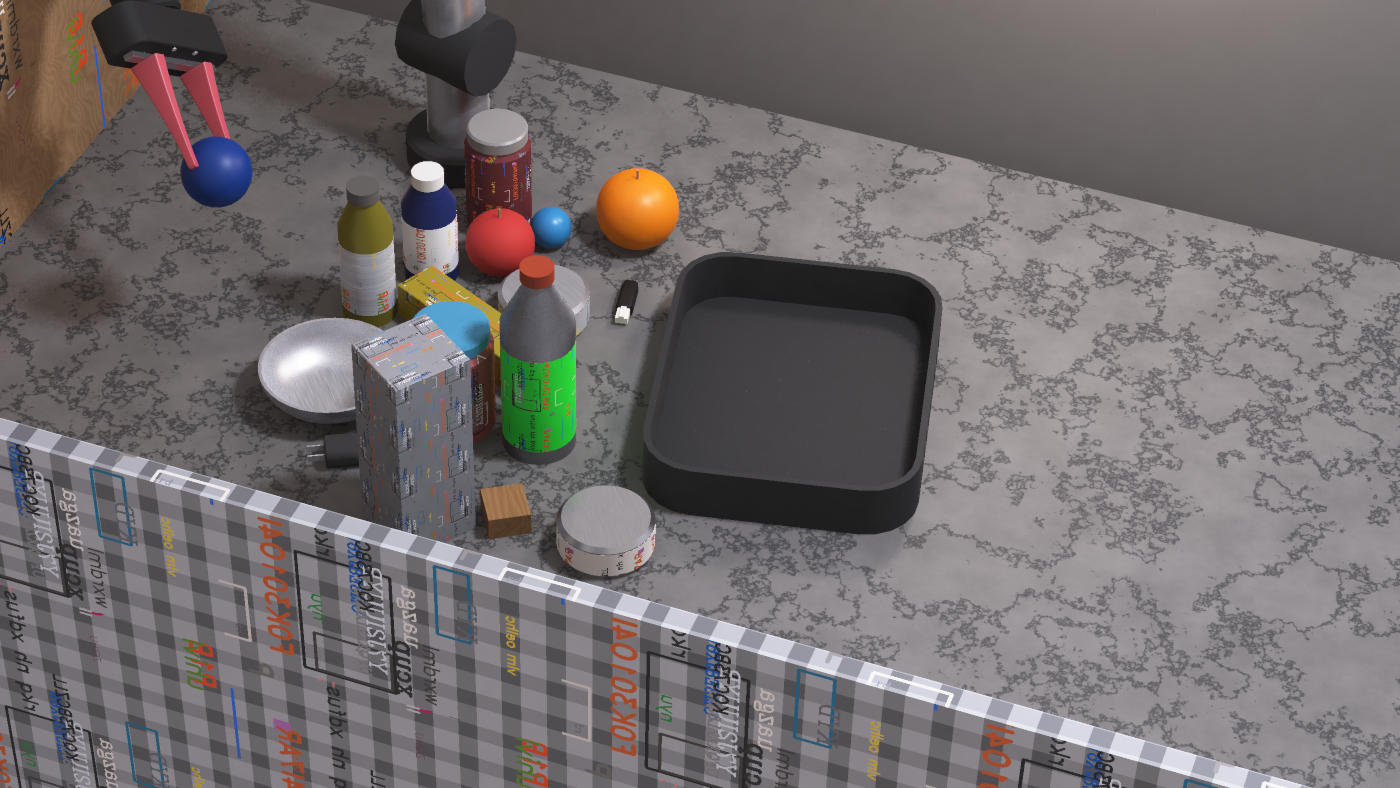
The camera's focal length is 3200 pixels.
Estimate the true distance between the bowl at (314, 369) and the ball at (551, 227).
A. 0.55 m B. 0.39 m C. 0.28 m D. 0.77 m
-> C
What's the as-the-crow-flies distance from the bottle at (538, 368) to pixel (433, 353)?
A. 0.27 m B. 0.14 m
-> B
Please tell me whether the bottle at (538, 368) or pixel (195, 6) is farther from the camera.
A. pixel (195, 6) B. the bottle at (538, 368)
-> A
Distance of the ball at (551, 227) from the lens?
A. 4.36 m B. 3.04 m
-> B
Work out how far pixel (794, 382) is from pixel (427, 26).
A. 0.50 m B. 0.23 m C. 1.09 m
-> A
